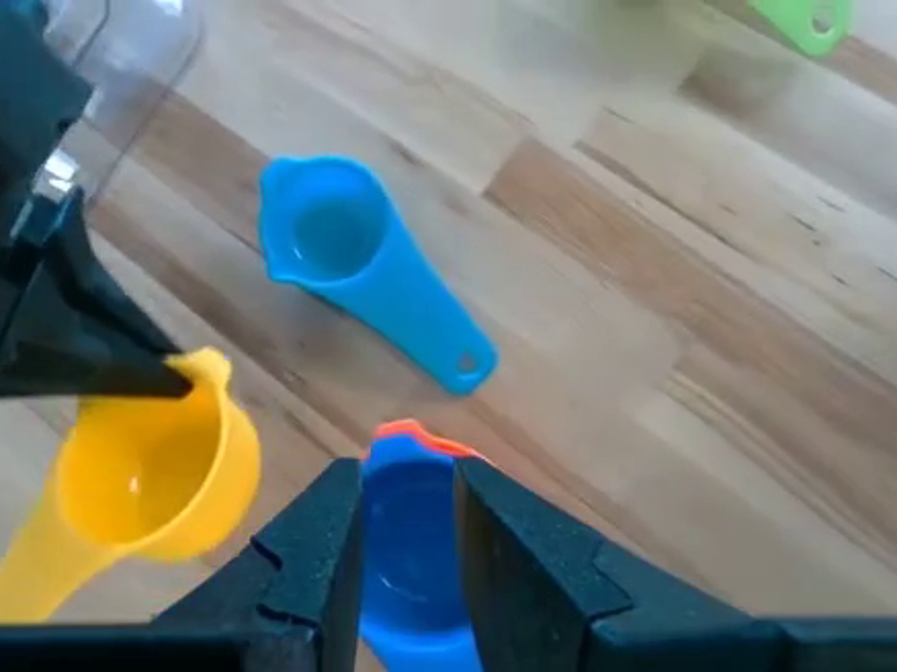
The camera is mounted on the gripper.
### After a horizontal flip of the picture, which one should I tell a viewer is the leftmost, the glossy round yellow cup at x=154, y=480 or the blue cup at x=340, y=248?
The blue cup

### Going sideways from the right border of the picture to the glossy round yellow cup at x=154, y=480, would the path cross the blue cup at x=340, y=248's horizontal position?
Yes

